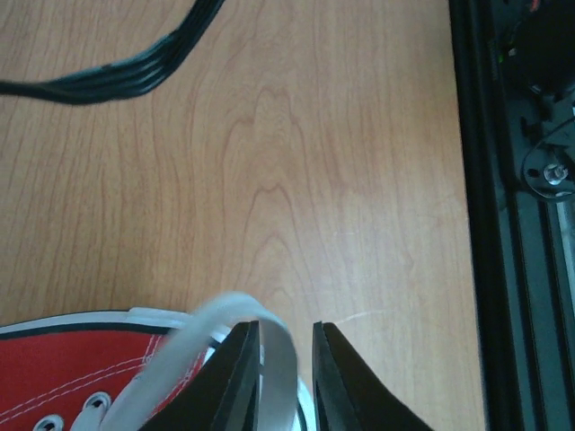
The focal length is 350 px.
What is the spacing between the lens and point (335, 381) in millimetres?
62

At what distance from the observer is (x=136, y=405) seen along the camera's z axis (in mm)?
124

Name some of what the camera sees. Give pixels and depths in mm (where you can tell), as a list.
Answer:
- black cable [117,76]
- black frame rail [503,224]: 239 mm

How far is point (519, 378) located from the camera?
221 mm

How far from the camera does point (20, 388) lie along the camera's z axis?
0.125 meters

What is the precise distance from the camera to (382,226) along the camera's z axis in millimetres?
216

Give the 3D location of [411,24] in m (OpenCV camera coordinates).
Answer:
(0.094, -0.141, 0.255)

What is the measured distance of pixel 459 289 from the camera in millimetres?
224

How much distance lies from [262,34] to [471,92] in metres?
0.158

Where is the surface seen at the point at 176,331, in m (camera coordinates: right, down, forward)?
(-0.044, 0.047, 0.143)

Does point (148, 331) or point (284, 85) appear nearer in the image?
point (148, 331)

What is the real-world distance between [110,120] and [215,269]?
95 mm

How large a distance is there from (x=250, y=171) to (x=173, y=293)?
3.02 inches

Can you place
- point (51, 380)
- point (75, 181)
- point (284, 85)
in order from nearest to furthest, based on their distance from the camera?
point (51, 380) → point (75, 181) → point (284, 85)

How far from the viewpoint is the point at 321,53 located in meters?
0.227

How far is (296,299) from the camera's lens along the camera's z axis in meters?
0.192

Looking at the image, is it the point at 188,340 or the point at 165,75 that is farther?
the point at 165,75

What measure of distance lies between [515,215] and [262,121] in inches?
7.34
